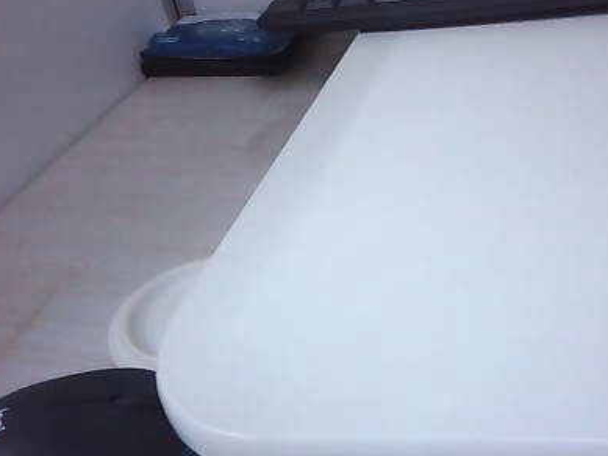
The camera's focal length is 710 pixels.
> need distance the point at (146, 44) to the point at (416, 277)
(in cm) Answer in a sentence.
The 3D distance between the point at (146, 44) and the point at (416, 277) comes to 45.2 centimeters.
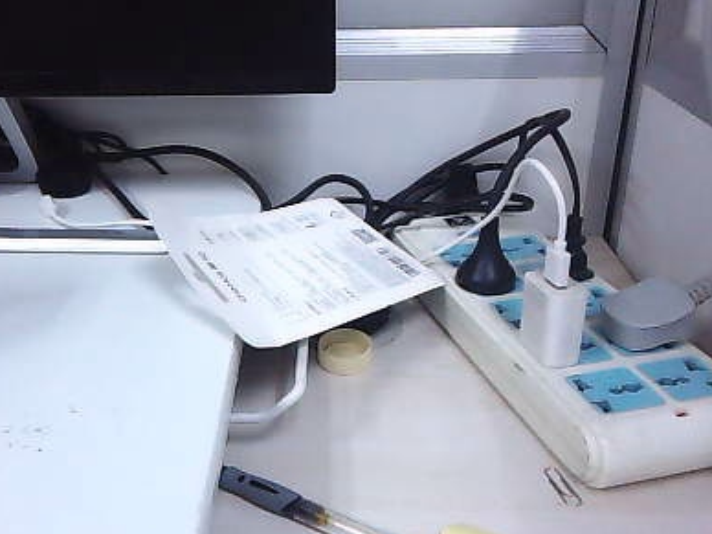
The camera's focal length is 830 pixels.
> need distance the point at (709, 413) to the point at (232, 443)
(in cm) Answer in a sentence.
The 3D distance between the point at (709, 413) and the point at (232, 443) comes to 23.2 centimeters.
